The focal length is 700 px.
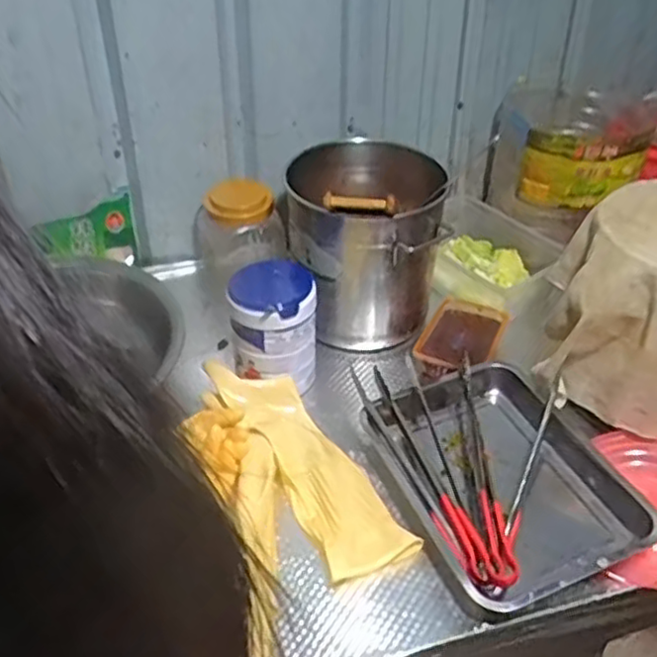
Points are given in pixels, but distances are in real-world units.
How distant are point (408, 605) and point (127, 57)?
868 mm

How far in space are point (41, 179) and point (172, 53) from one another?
29.2 centimetres

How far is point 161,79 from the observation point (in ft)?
3.598

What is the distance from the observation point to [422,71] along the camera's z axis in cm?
126.7

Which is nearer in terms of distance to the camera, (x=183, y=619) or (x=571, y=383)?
(x=183, y=619)

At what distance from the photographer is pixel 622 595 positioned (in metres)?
0.811

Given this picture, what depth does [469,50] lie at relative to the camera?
126.6 cm

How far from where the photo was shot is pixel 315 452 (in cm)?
93.3

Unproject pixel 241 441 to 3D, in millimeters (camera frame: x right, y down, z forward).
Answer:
(-114, 150, 923)

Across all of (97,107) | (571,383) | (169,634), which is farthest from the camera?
(97,107)

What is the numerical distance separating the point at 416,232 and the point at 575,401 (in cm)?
33.3

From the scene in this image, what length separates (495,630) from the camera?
77.6 centimetres

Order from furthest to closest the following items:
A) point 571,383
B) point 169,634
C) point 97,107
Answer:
point 97,107, point 571,383, point 169,634

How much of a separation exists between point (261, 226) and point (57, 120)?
1.155 feet

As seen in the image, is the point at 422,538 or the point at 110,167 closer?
the point at 422,538

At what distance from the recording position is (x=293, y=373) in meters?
1.037

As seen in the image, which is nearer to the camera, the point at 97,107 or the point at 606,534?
the point at 606,534

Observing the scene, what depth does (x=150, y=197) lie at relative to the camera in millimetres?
1207

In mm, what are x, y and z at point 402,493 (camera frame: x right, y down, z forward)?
(94, 209, 889)

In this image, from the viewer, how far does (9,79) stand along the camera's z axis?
1.025 metres

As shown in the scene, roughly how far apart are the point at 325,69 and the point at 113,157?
0.383m

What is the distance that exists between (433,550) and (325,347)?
0.410 meters

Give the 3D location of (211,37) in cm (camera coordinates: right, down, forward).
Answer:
(-18.2, -45.3, 108.6)
